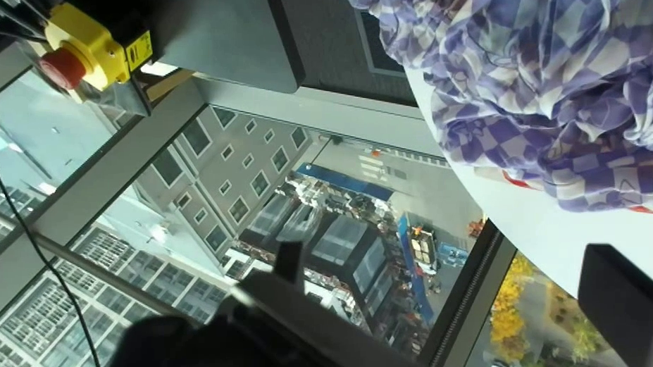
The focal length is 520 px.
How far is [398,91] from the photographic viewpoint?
67.28 inches

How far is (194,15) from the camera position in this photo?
490 mm

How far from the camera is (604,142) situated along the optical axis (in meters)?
0.27

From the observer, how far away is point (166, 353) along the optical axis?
0.316 feet

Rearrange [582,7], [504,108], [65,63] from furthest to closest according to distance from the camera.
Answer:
[65,63] → [504,108] → [582,7]

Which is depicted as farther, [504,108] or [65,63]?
[65,63]

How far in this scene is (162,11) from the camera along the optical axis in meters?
0.51

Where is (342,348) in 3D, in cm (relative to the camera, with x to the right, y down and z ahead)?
(0.3, 2.9, 9.1)

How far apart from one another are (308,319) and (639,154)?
0.24 metres

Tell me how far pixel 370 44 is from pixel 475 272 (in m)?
0.77

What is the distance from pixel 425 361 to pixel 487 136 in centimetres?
93.0

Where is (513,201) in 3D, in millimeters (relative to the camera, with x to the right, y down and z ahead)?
(208, 20, 565)

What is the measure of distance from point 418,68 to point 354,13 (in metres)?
1.32

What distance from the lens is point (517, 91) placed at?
260 mm

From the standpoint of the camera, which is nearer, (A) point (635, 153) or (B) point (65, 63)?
(A) point (635, 153)

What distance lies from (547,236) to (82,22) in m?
0.54

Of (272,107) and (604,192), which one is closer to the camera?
(604,192)

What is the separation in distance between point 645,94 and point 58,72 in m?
0.50

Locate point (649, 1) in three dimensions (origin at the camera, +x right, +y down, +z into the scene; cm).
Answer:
(13.5, -7.6, 21.1)

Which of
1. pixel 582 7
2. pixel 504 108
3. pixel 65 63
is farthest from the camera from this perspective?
pixel 65 63

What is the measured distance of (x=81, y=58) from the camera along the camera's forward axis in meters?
0.52

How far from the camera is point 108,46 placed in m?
0.52

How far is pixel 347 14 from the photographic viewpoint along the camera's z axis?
1.56m
